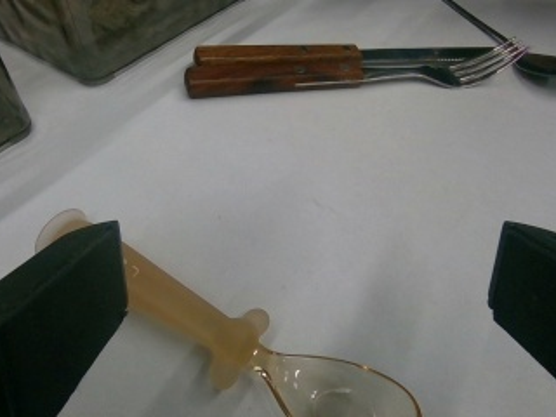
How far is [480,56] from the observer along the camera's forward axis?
0.797ft

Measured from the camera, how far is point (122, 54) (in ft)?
0.652

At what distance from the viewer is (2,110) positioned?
0.156m

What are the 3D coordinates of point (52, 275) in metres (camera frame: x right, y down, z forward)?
(-0.039, 0.011, 0.064)

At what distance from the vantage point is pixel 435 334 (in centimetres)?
13.4

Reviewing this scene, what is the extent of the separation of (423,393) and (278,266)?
6.4cm

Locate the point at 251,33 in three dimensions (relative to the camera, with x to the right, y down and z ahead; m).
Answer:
(-0.017, -0.113, 0.242)

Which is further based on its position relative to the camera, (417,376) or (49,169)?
(49,169)

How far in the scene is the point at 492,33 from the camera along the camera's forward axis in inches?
10.81

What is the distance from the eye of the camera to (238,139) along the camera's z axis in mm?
183

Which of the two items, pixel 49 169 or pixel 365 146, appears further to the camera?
pixel 365 146

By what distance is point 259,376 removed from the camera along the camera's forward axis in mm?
118

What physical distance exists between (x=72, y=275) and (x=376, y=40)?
0.246 meters

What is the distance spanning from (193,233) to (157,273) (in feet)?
0.086

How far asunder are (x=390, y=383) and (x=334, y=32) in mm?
221

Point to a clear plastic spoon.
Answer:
(235, 334)

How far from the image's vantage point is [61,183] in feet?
0.515

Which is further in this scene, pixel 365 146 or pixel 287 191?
pixel 365 146
